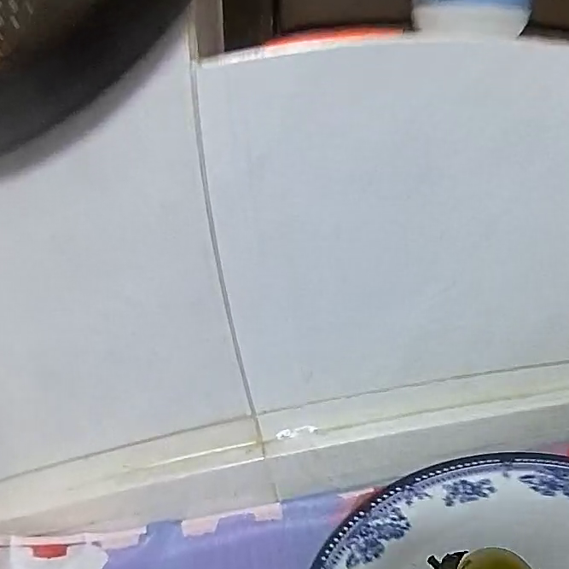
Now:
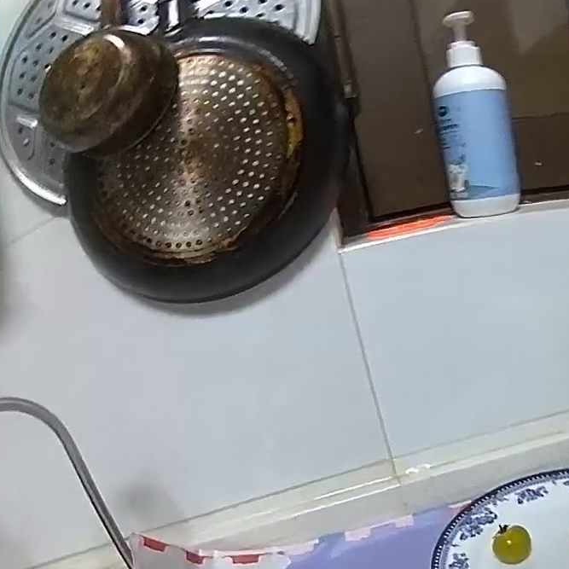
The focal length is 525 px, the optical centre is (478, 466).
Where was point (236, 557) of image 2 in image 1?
[39, 547]
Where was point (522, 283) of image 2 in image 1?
[507, 152]
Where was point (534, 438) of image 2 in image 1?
[485, 400]
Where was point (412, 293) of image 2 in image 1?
[310, 142]
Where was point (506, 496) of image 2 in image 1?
[428, 489]
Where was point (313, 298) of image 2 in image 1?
[140, 146]
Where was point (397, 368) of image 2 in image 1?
[271, 269]
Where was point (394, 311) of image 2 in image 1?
[274, 172]
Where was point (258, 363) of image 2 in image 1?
[52, 257]
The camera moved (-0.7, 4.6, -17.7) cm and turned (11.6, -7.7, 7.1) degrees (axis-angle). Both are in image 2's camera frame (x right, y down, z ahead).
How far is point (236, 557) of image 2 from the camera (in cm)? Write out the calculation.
Match in image 1: (39, 547)
Lens distortion: too large to triangulate
Depth by eye ≈ 42.2 cm
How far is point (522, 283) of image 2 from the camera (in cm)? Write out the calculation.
Match in image 1: (507, 152)
Lens distortion: too large to triangulate
Depth by eye ≈ 41.8 cm
